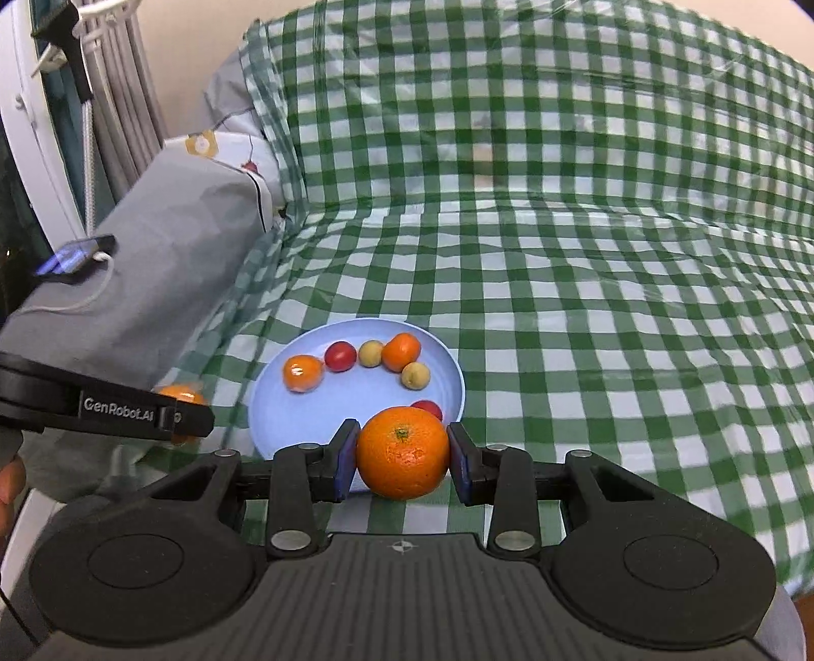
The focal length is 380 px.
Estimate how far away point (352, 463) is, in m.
0.116
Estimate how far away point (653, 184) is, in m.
0.542
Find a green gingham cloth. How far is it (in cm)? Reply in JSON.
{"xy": [578, 191], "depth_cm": 58.9}
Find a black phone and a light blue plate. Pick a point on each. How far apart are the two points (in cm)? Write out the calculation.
Black phone: at (80, 265), depth ~ 29.1 cm
Light blue plate: at (284, 418), depth ~ 33.9 cm
Difference across the image ~ 27.8 cm
Depth difference = 33.9 - 29.1 = 4.8 cm
Total distance = sqrt(difference across the image**2 + depth difference**2) = sqrt(27.8**2 + 4.8**2) = 28.2 cm
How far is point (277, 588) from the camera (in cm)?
4.5
